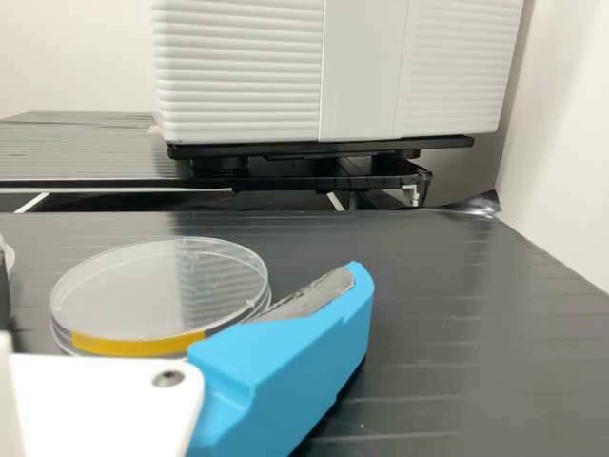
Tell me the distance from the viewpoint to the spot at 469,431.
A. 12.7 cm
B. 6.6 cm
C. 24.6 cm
A
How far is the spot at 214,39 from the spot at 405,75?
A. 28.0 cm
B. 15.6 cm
B
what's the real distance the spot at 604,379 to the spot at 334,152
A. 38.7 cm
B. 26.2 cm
B
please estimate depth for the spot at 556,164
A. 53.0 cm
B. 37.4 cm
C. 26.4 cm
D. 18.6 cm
B
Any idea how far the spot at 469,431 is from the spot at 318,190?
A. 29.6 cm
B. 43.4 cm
A
